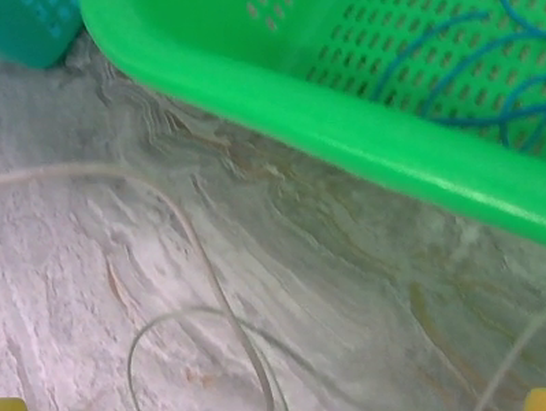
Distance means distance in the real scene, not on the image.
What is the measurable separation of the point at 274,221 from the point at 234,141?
1.79 inches

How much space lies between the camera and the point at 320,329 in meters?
0.20

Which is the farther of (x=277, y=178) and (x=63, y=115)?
(x=63, y=115)

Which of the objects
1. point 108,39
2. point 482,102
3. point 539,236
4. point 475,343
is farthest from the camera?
point 482,102

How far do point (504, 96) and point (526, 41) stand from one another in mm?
25

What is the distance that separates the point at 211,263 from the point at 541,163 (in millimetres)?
149

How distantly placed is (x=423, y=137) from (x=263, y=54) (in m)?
0.14

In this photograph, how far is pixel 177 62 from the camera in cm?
13.9

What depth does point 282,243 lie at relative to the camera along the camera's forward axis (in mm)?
217

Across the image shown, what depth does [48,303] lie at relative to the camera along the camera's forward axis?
244 millimetres

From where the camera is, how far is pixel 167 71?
13.9 cm

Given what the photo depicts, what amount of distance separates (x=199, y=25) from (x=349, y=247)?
10.1 centimetres

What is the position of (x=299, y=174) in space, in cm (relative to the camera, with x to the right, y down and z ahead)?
(1.1, -1.3, 22.6)

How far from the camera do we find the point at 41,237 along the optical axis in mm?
260

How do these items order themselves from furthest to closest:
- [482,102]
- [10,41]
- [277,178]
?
[10,41] → [277,178] → [482,102]

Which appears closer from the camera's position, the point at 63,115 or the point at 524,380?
the point at 524,380

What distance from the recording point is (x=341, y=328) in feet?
0.64

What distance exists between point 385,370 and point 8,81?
26.9cm

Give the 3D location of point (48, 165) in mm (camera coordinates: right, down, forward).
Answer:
(-117, -21, 278)

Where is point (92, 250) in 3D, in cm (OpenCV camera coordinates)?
(-8.4, 2.1, 24.7)

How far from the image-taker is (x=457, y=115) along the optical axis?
20.8 cm

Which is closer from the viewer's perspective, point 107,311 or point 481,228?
point 481,228

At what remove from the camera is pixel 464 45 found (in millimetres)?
217
